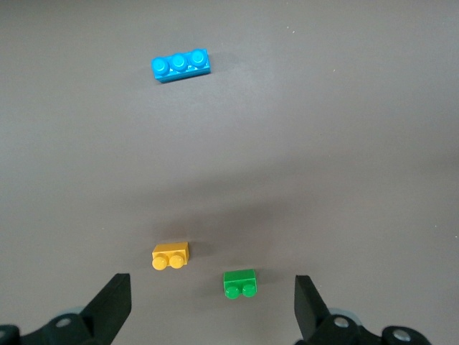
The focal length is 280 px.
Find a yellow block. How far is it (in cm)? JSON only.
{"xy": [171, 256], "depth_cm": 51.8}
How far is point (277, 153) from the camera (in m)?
0.53
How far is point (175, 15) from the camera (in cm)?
48.2
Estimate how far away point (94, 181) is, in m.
0.53
